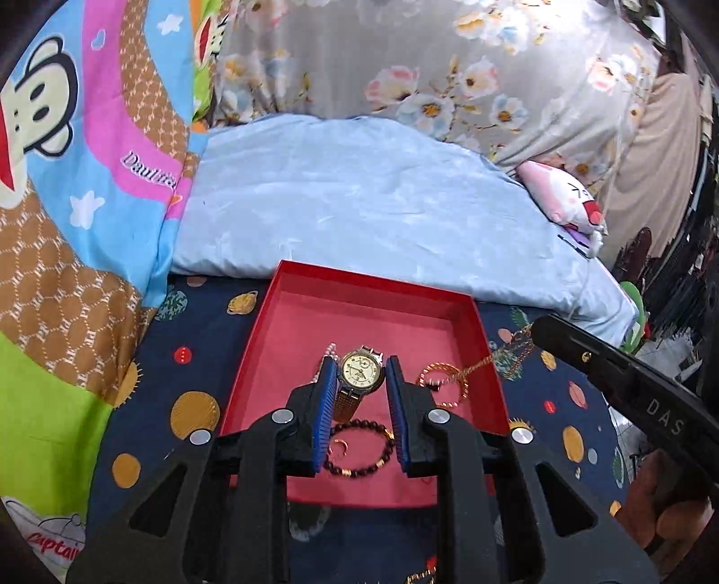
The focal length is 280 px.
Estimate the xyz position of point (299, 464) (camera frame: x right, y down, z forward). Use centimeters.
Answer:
(-1.7, 4.8, 6.5)

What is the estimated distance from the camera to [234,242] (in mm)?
327

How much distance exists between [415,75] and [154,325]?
1.03 metres

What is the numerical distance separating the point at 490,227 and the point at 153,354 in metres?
0.65

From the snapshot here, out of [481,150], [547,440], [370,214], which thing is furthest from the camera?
[481,150]

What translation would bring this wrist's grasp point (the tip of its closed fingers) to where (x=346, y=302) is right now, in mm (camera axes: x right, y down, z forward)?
(-16, -23, 209)

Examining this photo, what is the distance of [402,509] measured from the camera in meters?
0.18

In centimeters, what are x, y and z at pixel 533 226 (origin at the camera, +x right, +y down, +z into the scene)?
(51.5, -19.5, 69.0)

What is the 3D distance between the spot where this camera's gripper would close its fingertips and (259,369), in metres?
0.16

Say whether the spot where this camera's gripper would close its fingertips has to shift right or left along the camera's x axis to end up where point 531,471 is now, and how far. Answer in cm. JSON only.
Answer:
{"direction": "right", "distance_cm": 4.4}

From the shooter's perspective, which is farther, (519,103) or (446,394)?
(519,103)

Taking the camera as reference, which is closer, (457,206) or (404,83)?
(457,206)

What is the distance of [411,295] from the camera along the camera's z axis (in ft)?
1.10

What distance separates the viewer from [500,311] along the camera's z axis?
0.41m

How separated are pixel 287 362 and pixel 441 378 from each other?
16.8 centimetres

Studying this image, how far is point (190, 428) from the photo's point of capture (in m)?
0.19

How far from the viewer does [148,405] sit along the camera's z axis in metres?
0.19

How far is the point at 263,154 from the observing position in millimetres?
565

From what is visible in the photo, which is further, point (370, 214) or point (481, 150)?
point (481, 150)

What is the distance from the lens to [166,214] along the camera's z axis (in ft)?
0.99

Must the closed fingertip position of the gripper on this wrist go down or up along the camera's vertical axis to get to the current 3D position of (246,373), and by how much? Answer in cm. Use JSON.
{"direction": "down", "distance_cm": 3.5}

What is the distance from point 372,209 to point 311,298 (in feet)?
0.72

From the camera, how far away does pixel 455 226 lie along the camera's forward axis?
50.9cm

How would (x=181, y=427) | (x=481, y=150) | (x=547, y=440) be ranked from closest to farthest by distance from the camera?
(x=181, y=427) < (x=547, y=440) < (x=481, y=150)

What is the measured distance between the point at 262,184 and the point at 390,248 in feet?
0.83

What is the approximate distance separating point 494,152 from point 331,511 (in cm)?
125.4

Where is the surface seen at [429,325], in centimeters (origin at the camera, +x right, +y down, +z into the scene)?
(9.0, 4.2, 34.7)
